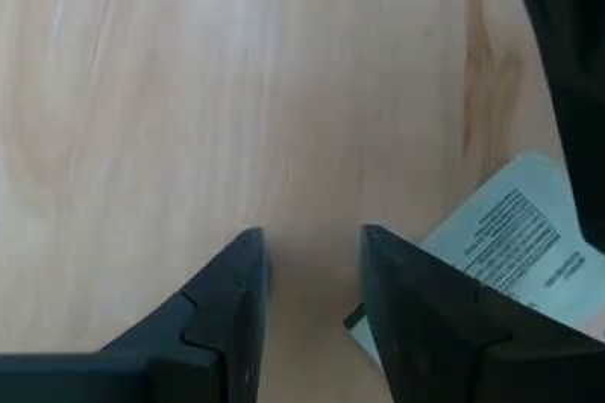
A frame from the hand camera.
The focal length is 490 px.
end effector tip to the packet distance ... 1.8 in
